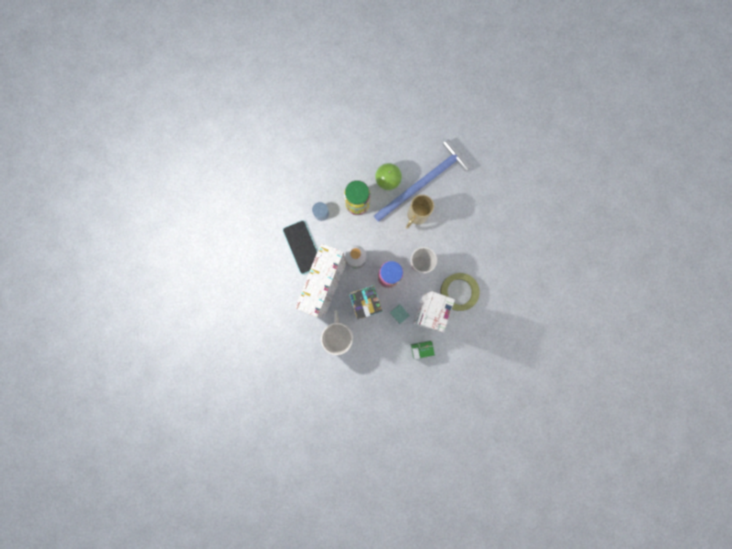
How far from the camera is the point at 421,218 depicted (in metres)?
1.211

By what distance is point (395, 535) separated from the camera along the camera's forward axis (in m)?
1.203

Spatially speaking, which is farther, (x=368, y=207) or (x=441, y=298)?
(x=368, y=207)

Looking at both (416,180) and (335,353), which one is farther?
(416,180)

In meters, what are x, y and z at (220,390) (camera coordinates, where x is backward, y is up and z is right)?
(-1.240, -0.340, -0.429)

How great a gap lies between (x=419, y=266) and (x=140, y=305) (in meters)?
0.846

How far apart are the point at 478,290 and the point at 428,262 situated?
168 millimetres

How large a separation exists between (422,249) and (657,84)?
0.949 metres

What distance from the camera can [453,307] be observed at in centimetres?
124.6

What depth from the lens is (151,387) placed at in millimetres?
1240

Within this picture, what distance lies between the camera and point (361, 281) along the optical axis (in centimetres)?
127.6

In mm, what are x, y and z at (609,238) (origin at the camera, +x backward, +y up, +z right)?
(-1296, 111, 749)

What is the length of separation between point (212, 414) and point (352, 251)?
63.4cm

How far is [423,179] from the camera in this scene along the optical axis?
128.4 centimetres

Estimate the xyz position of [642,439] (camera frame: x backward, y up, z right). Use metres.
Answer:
(-1.236, -0.484, 0.811)

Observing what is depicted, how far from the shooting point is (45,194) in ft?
4.250

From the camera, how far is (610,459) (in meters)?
1.229

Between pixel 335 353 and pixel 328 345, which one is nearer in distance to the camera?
pixel 335 353

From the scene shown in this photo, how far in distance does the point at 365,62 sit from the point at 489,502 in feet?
4.553

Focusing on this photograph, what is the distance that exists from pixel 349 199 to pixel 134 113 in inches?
29.86

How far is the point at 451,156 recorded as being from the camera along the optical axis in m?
1.295
